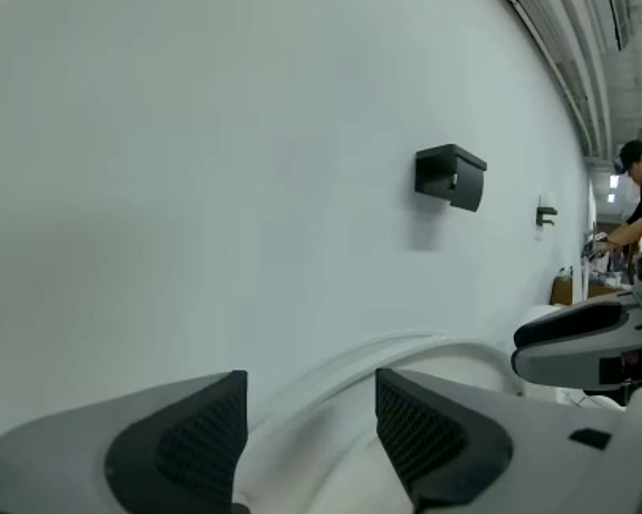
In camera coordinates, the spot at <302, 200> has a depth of 16.3 inches.
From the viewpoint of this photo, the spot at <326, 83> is 15.7 inches away.
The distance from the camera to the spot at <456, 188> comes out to 18.7 inches.
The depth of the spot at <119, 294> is 11.3 inches.
